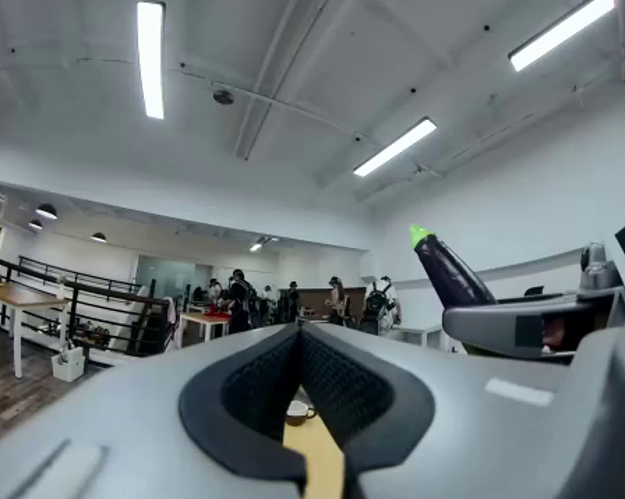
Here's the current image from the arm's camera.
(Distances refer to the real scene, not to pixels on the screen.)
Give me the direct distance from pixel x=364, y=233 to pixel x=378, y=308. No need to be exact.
approximately 6ft
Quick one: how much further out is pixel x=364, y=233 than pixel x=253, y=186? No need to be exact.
approximately 4ft
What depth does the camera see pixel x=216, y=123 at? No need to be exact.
approximately 9ft
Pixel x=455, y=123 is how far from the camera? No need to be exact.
approximately 8ft
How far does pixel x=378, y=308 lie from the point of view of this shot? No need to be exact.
approximately 11ft
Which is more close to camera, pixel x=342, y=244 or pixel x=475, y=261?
pixel x=475, y=261
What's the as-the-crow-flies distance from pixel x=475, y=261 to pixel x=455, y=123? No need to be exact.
approximately 7ft
